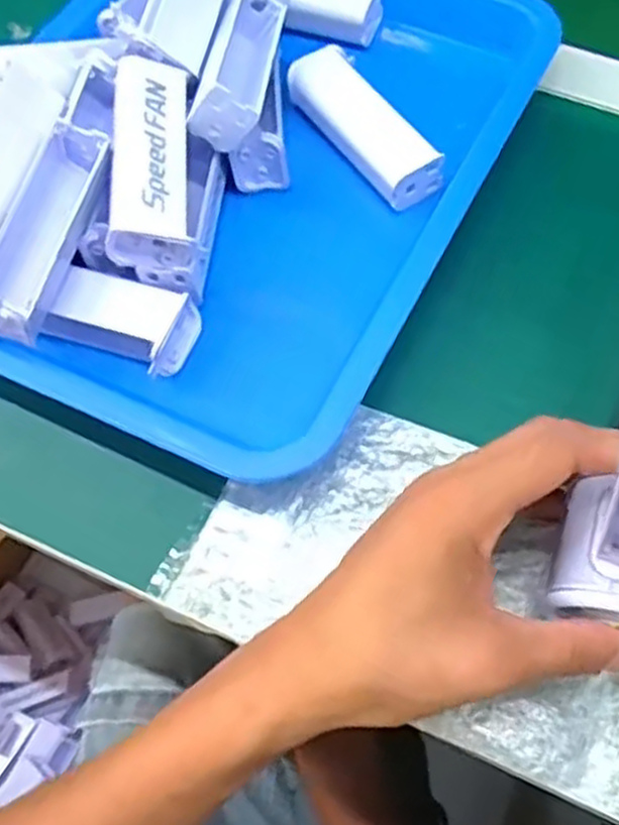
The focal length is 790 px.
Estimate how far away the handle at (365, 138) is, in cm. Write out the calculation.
Edges: (300, 57), (430, 195)
Real size ≈ 10.2 cm
Size in the image = √((430 − 300)² + (195 − 57)²) = 190 px
Depth = focal length × real size / size in the image = 790 × 10.2 / 190 = 42.4 cm
